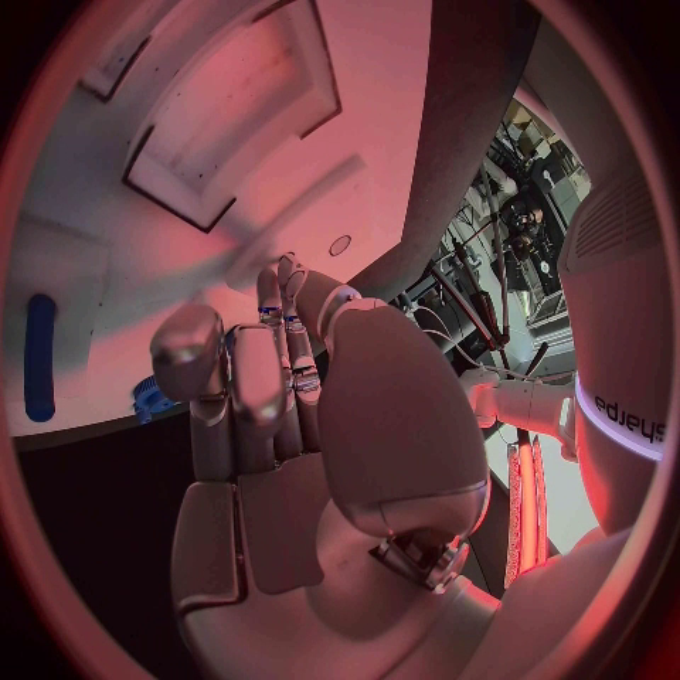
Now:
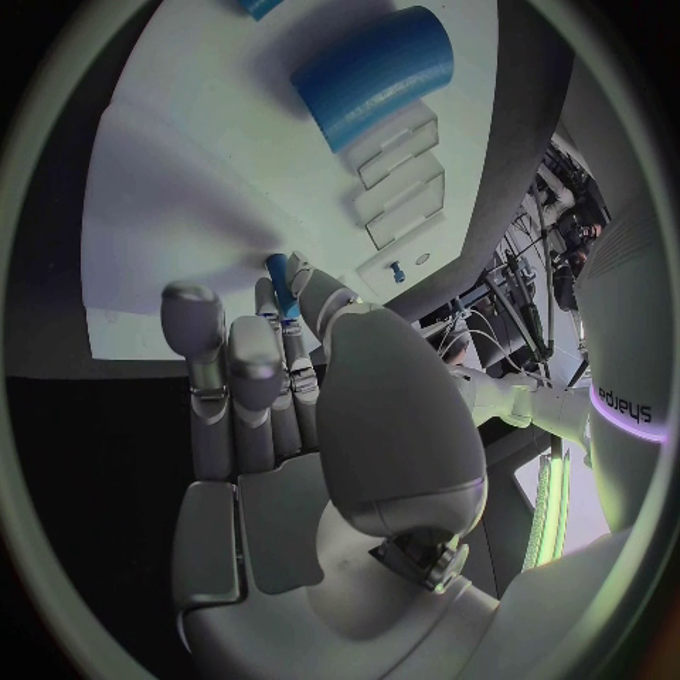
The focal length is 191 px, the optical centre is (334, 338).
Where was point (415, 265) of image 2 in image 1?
[331, 260]
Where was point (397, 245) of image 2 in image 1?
[279, 228]
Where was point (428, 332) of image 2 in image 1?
hidden
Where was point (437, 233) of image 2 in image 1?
[356, 201]
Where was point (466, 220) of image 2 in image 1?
[406, 183]
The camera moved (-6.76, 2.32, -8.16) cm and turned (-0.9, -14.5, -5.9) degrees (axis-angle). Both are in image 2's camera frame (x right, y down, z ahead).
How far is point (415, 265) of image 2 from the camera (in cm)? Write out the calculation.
In image 1: (331, 260)
Lens distortion: too large to triangulate
Estimated depth ~ 25.0 cm
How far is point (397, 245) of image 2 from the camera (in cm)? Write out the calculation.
In image 1: (279, 228)
Lens distortion: too large to triangulate
Estimated depth ~ 19.1 cm
